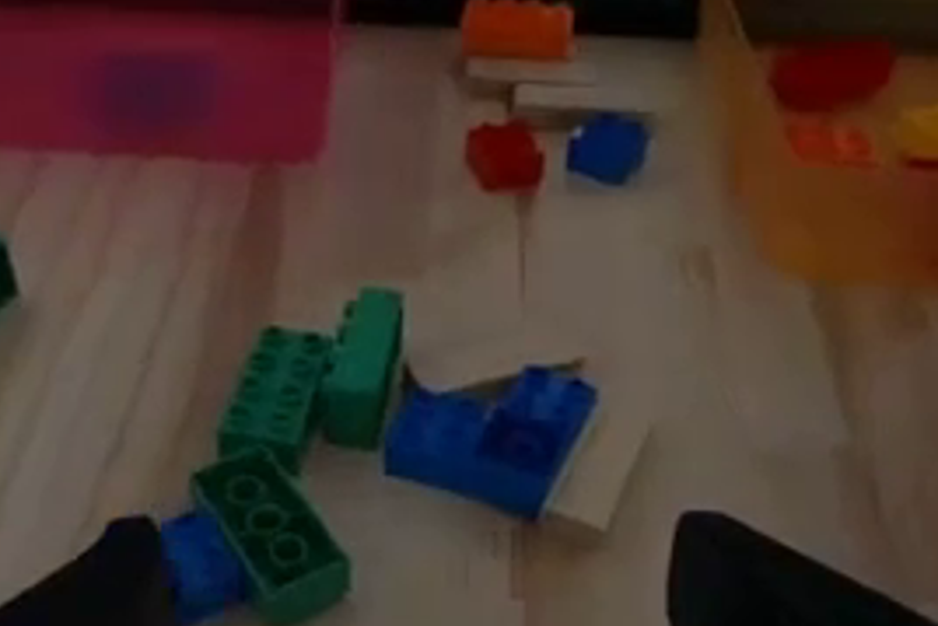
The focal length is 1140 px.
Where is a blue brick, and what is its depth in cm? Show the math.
Pixel: (201, 557)
Endpoints: (194, 511), (210, 614)
Size in the image = √((210 − 194)² + (614 − 511)²) = 104 px
True size ≈ 3.7 cm
Distance = focal length × true size ÷ size in the image = 1140 × 3.7 ÷ 104 = 40.6 cm
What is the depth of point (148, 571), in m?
0.093
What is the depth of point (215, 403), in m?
0.476
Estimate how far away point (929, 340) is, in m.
0.506
